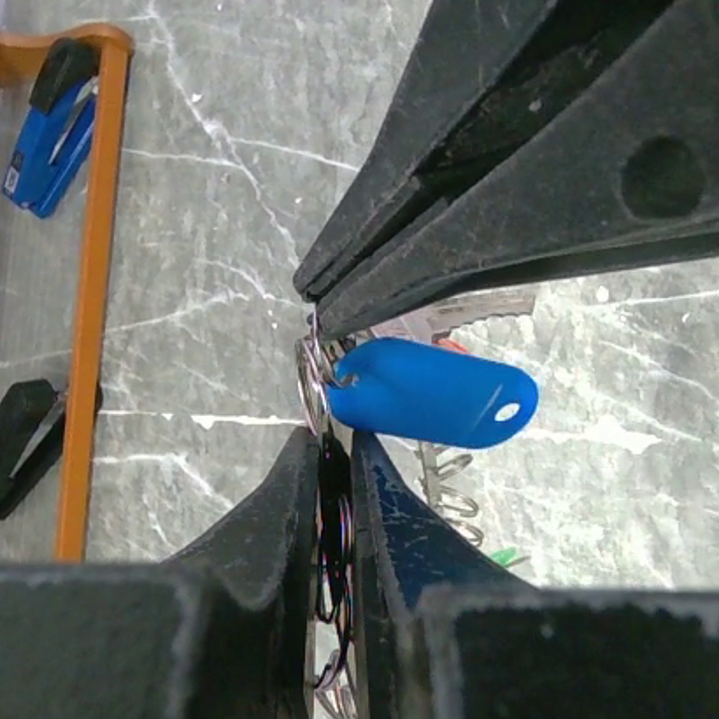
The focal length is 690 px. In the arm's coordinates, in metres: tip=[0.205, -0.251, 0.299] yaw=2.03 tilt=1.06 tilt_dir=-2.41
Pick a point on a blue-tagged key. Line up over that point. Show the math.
Blue-tagged key: at (411, 390)
Spot straight below the gripper: (351, 445)
Offset right in the picture ≈ 0.017 m
Offset up in the picture ≈ 0.010 m
Picture right, in the arm's axes = (cos(yaw), sin(yaw)) = (cos(2.03), sin(2.03)) = (-0.443, 0.896)
Picture up, in the arm's axes = (-sin(yaw), cos(yaw)) = (-0.896, -0.443)
Move = offset right · picture right + offset up · picture up = 0.017 · (-0.443, 0.896) + 0.010 · (-0.896, -0.443) = (-0.016, 0.011) m
Goal = tip + move = (0.205, -0.251) + (-0.016, 0.011) = (0.189, -0.240) m
Distance to move = √((-0.016)² + 0.011²) = 0.019 m
Already lined up (within 0.02 m)? 0.019 < 0.02, so yes
